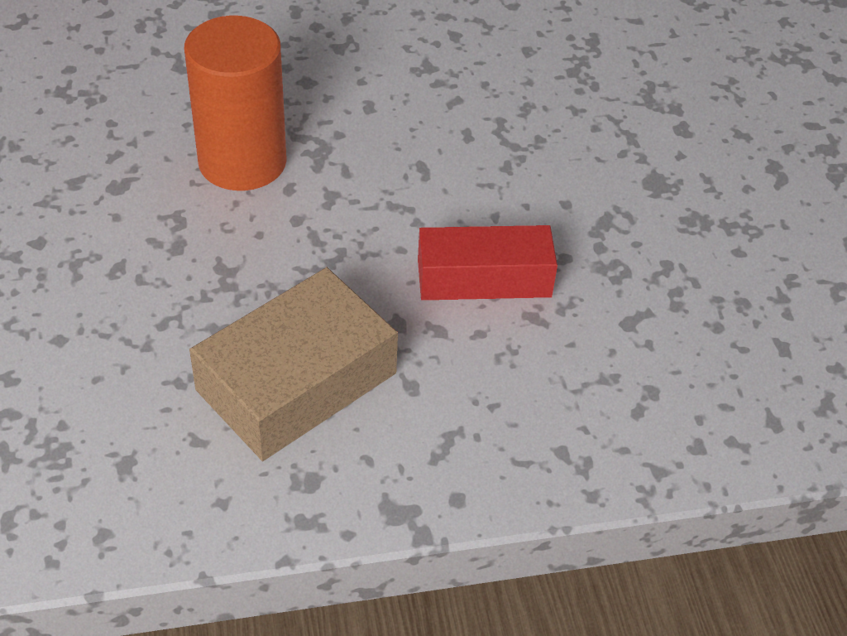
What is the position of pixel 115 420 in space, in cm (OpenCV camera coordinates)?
(-11.4, 3.8, 49.1)

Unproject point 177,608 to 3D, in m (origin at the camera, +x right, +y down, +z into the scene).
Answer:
(-0.085, 0.100, 0.459)

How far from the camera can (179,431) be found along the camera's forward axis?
489 millimetres

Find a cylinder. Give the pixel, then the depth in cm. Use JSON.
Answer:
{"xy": [236, 101], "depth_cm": 53.1}

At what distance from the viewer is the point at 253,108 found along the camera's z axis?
53.6 cm

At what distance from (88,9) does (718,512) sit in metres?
0.386

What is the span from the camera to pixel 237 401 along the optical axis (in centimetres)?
46.8

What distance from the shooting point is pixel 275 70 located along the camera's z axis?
53.4 centimetres

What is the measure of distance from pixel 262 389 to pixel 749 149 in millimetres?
263

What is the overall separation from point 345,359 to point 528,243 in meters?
0.097

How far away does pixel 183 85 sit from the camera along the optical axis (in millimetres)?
613

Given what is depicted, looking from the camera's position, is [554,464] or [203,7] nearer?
[554,464]

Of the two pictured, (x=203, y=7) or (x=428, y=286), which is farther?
(x=203, y=7)

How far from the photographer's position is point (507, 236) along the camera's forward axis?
1.745 ft

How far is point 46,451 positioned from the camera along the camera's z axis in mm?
481

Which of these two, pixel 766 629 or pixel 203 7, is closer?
pixel 203 7

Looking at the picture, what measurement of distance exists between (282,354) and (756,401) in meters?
0.182

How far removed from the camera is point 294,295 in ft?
1.637
